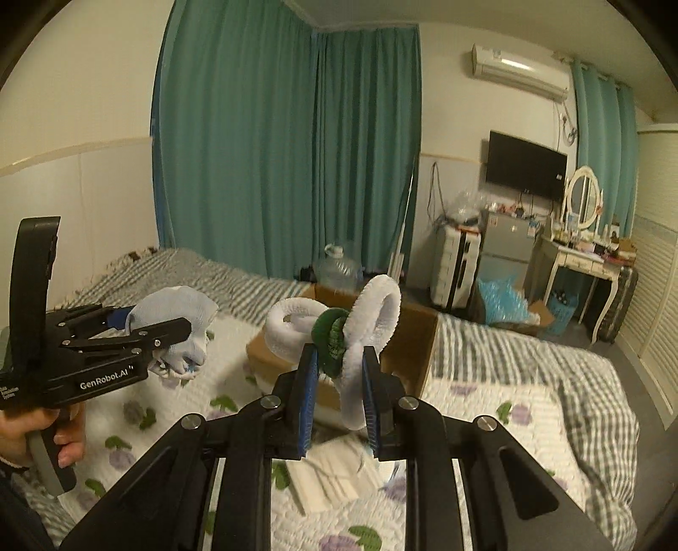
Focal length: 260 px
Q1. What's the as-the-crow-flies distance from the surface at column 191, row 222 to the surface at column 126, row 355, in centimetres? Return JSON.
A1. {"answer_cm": 121.9}

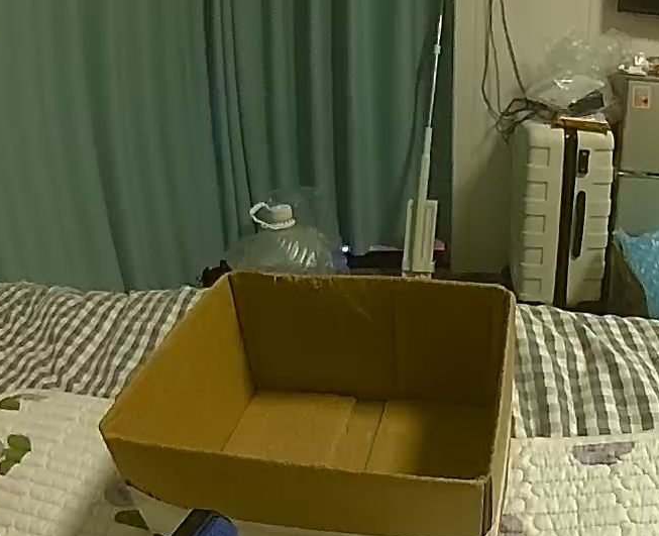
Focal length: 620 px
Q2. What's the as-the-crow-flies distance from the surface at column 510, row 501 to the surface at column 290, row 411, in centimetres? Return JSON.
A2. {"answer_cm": 18.8}

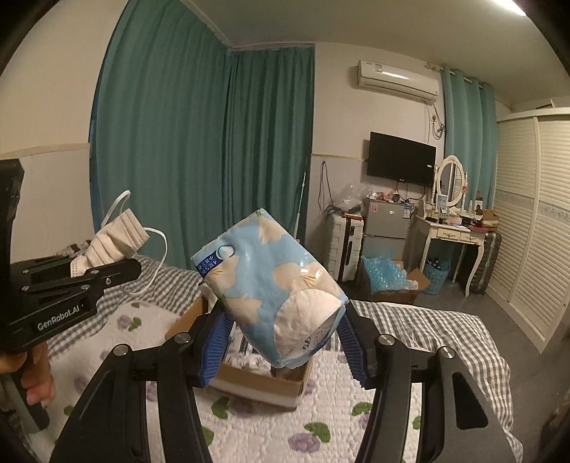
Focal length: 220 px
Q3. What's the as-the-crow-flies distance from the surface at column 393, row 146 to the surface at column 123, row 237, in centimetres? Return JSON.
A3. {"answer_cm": 218.0}

